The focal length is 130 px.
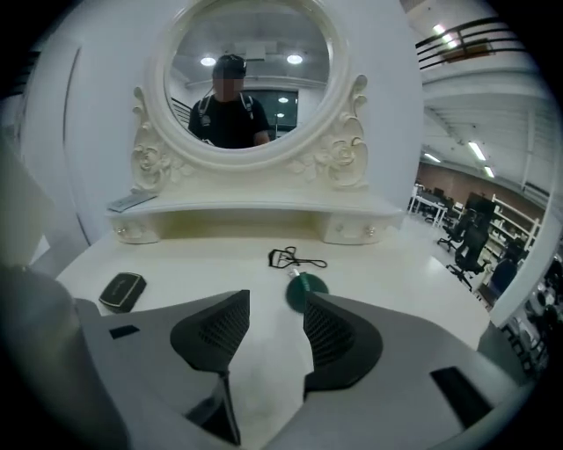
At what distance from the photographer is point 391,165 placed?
311 mm

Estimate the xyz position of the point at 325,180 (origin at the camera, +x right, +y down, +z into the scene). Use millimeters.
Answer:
(115, -116, 323)

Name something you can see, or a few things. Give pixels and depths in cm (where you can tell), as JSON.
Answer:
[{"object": "black square compact", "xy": [121, 289]}, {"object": "black eyelash curler", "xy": [290, 257], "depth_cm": 23.2}]

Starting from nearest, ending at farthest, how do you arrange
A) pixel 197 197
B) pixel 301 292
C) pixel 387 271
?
pixel 301 292, pixel 387 271, pixel 197 197

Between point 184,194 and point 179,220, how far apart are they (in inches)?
3.14

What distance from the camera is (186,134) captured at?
242 millimetres

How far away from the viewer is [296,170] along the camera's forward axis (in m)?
0.31

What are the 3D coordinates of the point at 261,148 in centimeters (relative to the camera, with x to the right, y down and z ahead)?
(-4.2, -17.4, 27.5)

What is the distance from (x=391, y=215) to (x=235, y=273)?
1.097 ft

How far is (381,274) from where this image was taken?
19.2 centimetres

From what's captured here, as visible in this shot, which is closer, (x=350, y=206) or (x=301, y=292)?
(x=301, y=292)

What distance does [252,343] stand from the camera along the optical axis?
108mm

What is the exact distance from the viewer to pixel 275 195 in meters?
0.28

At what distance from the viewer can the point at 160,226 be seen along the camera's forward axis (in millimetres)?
254

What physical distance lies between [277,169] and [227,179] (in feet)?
0.41

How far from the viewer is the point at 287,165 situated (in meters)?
0.30

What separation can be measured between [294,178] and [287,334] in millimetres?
308

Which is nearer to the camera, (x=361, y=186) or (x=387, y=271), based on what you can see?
(x=387, y=271)
